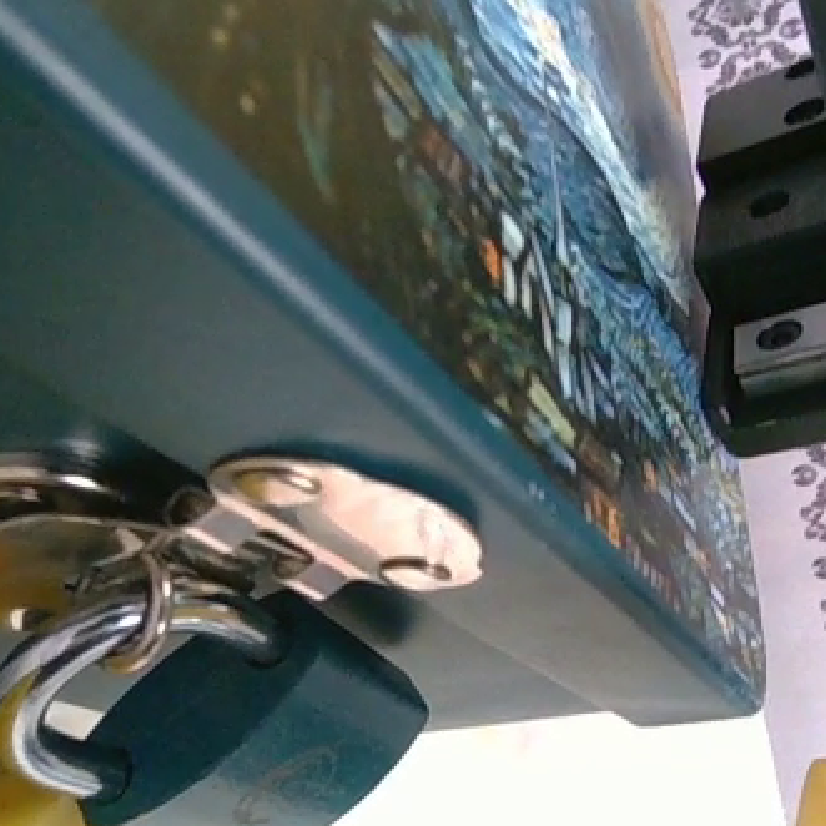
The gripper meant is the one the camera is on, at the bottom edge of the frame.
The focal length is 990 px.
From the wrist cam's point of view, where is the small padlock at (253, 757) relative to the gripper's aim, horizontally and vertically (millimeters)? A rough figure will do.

It needs 17 mm left and 14 mm up.

